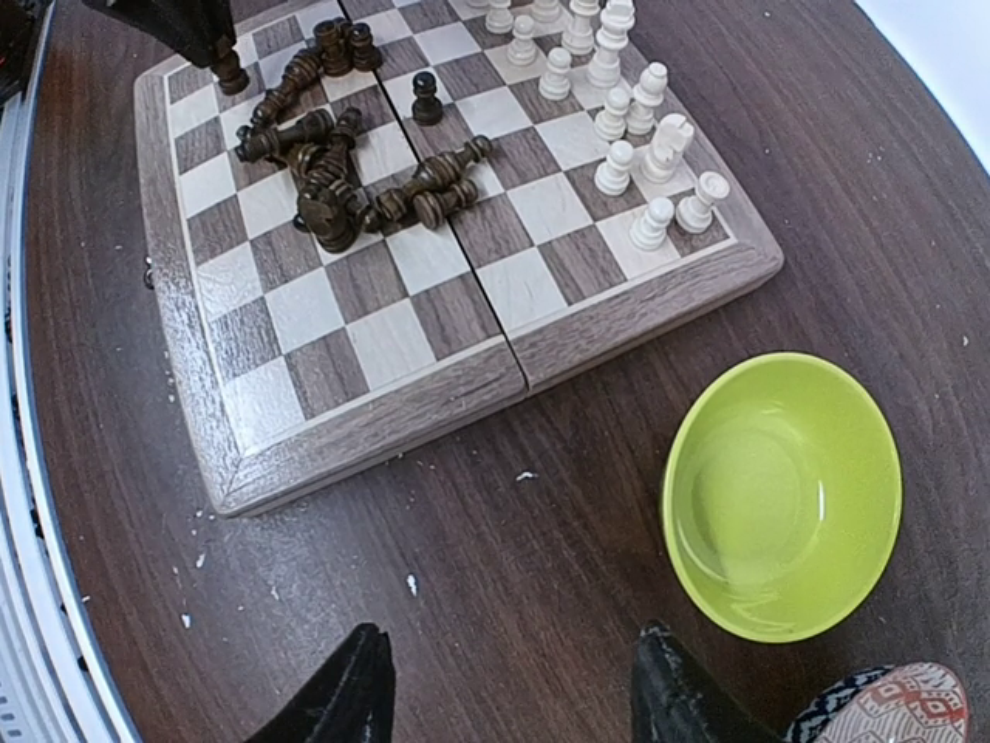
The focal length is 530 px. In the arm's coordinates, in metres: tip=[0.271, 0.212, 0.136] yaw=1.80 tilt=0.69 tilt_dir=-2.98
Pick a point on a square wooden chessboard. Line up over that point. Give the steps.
Square wooden chessboard: at (320, 362)
Spot straight below the gripper: (495, 576)
Error right in the picture ≈ -0.072 m
Error up in the picture ≈ 0.088 m
Picture right, in the arm's axes = (cos(yaw), sin(yaw)) = (cos(1.80), sin(1.80)) = (-0.227, 0.974)
Picture up, in the arm's axes = (-sin(yaw), cos(yaw)) = (-0.974, -0.227)
Move = error right · picture right + error up · picture up = -0.072 · (-0.227, 0.974) + 0.088 · (-0.974, -0.227) = (-0.069, -0.090) m
Target = tip + move = (0.271, 0.212) + (-0.069, -0.090) = (0.202, 0.122) m
Length of the move = √((-0.069)² + (-0.090)²) = 0.113 m
Lined up before moving (within 0.02 m)? 0.113 ≥ 0.02, so no
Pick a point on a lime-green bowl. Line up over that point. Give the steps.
Lime-green bowl: at (781, 480)
Spot straight below the gripper: (495, 576)
Error right in the picture ≈ 0.130 m
Error up in the picture ≈ 0.033 m
Picture right, in the arm's axes = (cos(yaw), sin(yaw)) = (cos(1.80), sin(1.80)) = (-0.227, 0.974)
Picture up, in the arm's axes = (-sin(yaw), cos(yaw)) = (-0.974, -0.227)
Move = error right · picture right + error up · picture up = 0.130 · (-0.227, 0.974) + 0.033 · (-0.974, -0.227) = (-0.062, 0.119) m
Target = tip + move = (0.271, 0.212) + (-0.062, 0.119) = (0.209, 0.331) m
Length of the move = √((-0.062)² + 0.119²) = 0.134 m
Lined up before moving (within 0.02 m)? 0.134 ≥ 0.02, so no
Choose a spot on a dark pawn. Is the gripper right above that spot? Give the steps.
Dark pawn: at (427, 109)
Spot straight below the gripper: (495, 576)
Error right in the picture ≈ -0.031 m
Error up in the picture ≈ 0.210 m
Picture right, in the arm's axes = (cos(yaw), sin(yaw)) = (cos(1.80), sin(1.80)) = (-0.227, 0.974)
Picture up, in the arm's axes = (-sin(yaw), cos(yaw)) = (-0.974, -0.227)
Move = error right · picture right + error up · picture up = -0.031 · (-0.227, 0.974) + 0.210 · (-0.974, -0.227) = (-0.198, -0.078) m
Target = tip + move = (0.271, 0.212) + (-0.198, -0.078) = (0.073, 0.134) m
Length of the move = √((-0.198)² + (-0.078)²) = 0.213 m
Lined up (within 0.02 m)? 0.213 ≥ 0.02, so no
